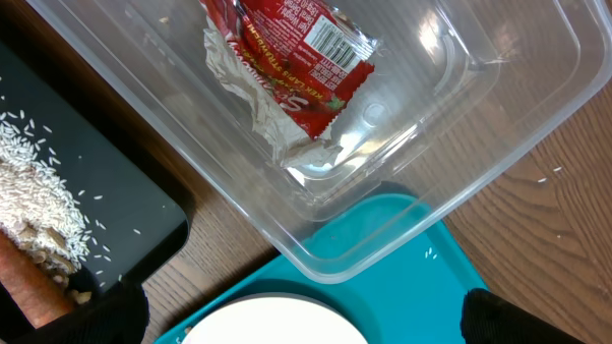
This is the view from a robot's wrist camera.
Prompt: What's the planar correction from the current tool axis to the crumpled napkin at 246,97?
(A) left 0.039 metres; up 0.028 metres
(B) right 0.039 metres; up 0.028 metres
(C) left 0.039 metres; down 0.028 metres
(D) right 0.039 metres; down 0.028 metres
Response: A

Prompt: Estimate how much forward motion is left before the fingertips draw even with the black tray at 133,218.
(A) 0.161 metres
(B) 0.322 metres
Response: A

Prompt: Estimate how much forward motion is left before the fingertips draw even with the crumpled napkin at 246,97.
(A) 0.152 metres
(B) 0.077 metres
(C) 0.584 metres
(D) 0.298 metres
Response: A

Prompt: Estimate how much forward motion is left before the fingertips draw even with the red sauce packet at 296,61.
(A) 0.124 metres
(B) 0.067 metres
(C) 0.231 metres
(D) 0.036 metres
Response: A

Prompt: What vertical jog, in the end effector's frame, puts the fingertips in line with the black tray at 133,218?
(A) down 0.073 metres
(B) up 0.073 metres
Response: A

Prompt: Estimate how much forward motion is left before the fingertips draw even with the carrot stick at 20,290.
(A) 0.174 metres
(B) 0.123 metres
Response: B

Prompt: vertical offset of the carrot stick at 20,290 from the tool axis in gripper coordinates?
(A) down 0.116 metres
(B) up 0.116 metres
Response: A

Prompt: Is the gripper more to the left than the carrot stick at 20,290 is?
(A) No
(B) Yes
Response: A

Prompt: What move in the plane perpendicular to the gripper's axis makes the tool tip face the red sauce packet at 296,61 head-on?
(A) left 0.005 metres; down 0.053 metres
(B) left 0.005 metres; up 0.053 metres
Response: B

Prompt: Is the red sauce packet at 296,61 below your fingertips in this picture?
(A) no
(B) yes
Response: A

